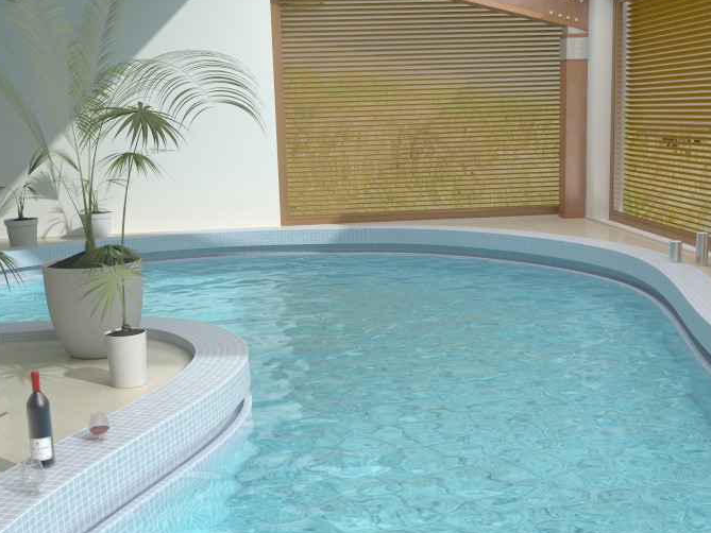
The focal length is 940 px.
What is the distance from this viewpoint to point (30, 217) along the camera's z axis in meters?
13.0

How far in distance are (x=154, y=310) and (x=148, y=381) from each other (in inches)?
137

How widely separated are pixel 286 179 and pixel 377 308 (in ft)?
15.9

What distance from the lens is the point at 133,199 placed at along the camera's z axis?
42.8ft

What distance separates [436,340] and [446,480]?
116 inches

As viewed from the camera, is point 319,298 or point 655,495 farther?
point 319,298

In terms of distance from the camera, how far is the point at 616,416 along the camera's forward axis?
5648mm

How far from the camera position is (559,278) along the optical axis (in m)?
10.2

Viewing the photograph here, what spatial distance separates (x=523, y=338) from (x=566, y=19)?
673 cm

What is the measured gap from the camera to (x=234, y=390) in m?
5.61

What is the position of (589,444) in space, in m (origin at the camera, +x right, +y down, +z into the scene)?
(1.30, 0.99, 5.20)

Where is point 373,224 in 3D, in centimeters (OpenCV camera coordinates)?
(26, -59, 1338)

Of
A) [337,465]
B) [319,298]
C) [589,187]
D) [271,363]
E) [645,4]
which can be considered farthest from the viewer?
[589,187]

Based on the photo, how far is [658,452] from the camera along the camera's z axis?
5.04 m

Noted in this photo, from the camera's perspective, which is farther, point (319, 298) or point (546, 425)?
point (319, 298)

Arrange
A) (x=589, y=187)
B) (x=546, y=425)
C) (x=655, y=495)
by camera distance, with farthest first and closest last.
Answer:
(x=589, y=187), (x=546, y=425), (x=655, y=495)

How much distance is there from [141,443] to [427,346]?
331cm

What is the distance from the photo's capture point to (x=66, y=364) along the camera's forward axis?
20.6 ft

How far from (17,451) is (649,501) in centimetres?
308

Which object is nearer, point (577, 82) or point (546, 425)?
point (546, 425)

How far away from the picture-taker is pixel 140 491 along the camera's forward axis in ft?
15.6

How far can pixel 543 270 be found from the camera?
423 inches

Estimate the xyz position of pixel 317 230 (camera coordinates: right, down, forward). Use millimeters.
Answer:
(-505, -468, 12458)
